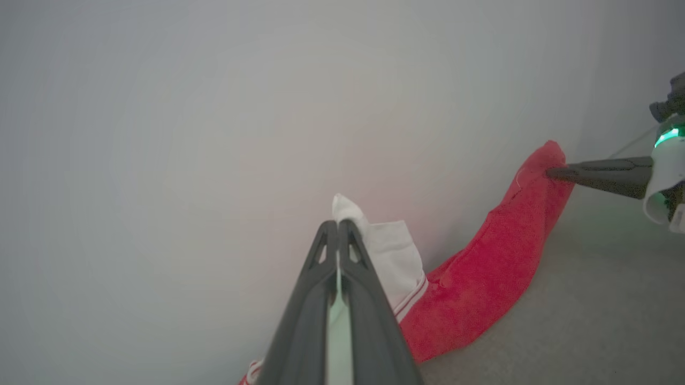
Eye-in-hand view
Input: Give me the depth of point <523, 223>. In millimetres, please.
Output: 299 millimetres
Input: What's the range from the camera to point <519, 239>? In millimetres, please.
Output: 295 millimetres
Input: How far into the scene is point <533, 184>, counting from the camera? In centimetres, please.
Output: 29.8 centimetres
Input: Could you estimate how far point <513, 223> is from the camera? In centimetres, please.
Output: 30.3 centimetres
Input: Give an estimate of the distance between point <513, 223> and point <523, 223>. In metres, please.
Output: 0.011 metres
